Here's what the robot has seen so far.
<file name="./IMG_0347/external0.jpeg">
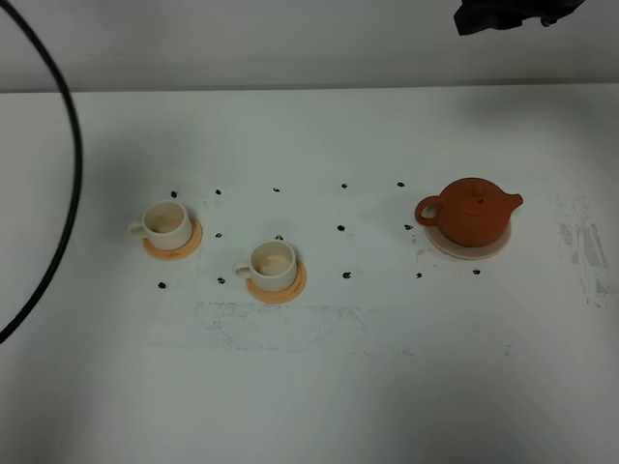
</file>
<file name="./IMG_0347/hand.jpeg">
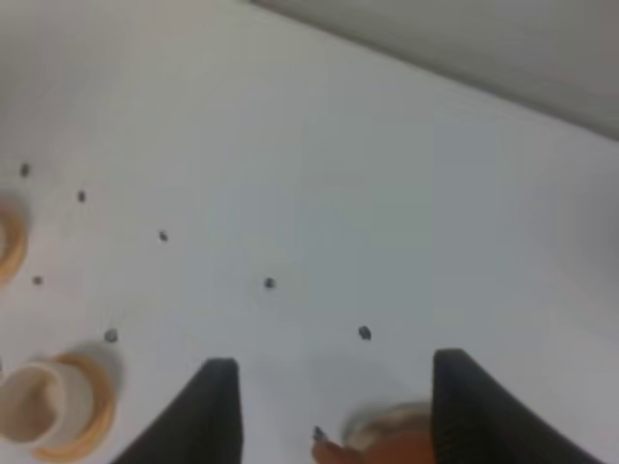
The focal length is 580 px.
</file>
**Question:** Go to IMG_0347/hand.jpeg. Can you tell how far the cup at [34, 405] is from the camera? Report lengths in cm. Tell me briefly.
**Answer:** It's 41.9 centimeters away.

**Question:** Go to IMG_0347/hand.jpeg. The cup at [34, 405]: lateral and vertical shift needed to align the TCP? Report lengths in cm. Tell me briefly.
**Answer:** Move 19.8 centimeters left and 19.8 centimeters down to align with the cup at [34, 405].

